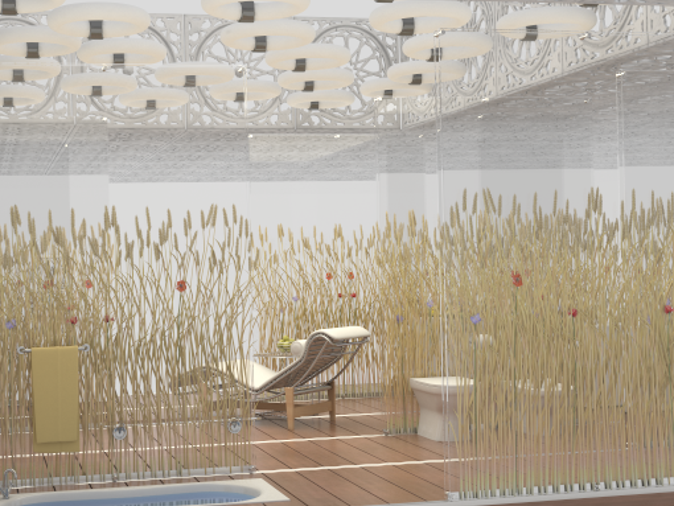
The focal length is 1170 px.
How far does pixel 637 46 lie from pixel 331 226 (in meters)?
5.08

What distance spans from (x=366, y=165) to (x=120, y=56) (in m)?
3.08

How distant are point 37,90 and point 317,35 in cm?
620

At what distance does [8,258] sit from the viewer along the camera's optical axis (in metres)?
7.02

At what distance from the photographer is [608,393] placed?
22.3 ft

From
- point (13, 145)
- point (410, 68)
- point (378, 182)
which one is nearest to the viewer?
point (13, 145)

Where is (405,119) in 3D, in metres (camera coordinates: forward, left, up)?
(9.12, -0.52, 1.03)

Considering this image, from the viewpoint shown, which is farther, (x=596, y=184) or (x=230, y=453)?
(x=230, y=453)

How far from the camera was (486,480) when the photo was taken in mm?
6557

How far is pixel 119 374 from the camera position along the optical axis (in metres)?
7.21

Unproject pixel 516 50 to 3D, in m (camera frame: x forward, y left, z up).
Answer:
(6.65, -0.99, 1.13)

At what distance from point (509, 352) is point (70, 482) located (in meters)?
2.78

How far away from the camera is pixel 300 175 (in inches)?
451

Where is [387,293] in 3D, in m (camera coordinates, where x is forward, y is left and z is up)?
(9.06, -0.39, -0.32)

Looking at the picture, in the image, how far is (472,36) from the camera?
6.58 meters

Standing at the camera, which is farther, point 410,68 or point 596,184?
point 410,68

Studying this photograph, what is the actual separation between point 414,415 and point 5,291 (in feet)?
11.5

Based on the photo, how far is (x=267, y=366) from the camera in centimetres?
1133

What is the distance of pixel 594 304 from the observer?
6767mm

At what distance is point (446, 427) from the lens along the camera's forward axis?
6.57 metres

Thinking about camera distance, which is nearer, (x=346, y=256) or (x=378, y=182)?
(x=378, y=182)

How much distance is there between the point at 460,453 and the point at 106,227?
8.36 feet

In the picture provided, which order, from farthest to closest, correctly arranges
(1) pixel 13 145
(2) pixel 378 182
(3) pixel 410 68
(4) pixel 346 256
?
(4) pixel 346 256 → (3) pixel 410 68 → (2) pixel 378 182 → (1) pixel 13 145
